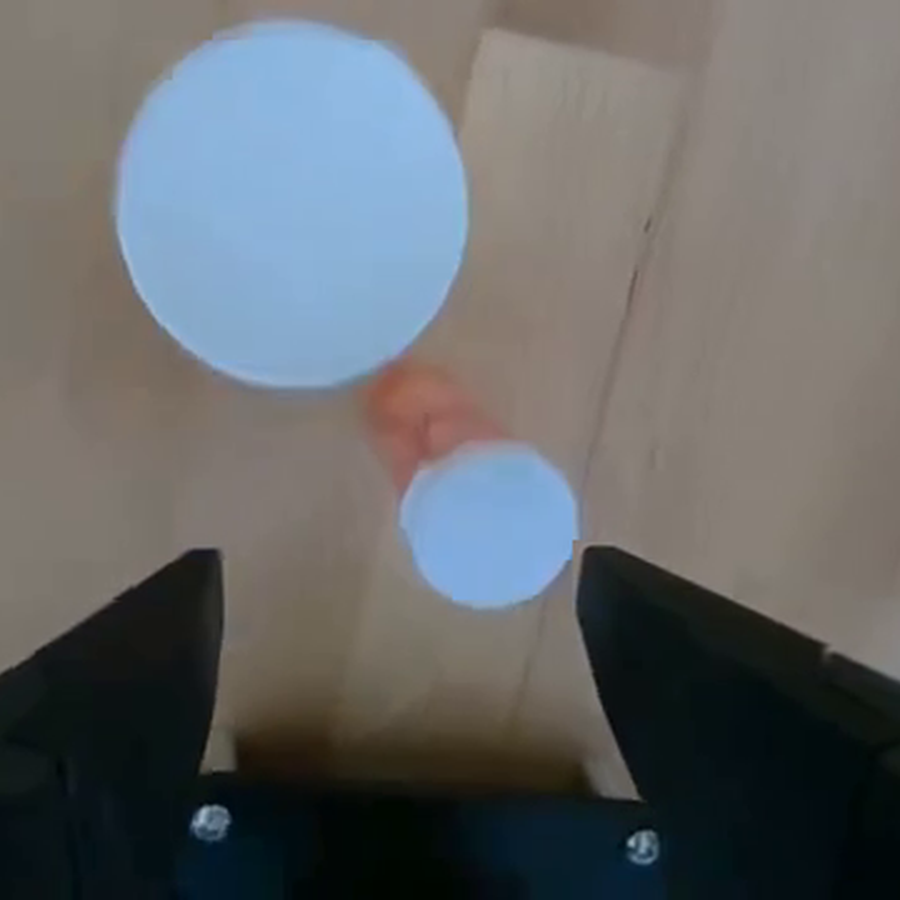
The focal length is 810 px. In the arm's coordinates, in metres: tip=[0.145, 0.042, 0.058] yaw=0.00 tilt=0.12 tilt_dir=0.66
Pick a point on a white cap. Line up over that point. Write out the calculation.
White cap: at (491, 503)
Going straight down, the gripper lands at: (394, 543)
Error right in the image ≈ 0.014 m
Error up in the image ≈ 0.007 m
Image right, in the arm's axes = (cos(yaw), sin(yaw)) = (cos(0.00), sin(0.00)) = (1.000, 0.000)
Image up, in the arm's axes = (-sin(yaw), cos(yaw)) = (0.000, 1.000)
Move = error right × image right + error up × image up = 0.014 × (1.000, 0.000) + 0.007 × (0.000, 1.000) = (0.014, 0.007) m
New position = tip + move = (0.145, 0.042) + (0.014, 0.007) = (0.159, 0.049) m
Distance to move = √(0.014² + 0.007²) = 0.016 m
Already lined up (within 0.02 m)? 0.016 < 0.02, so yes
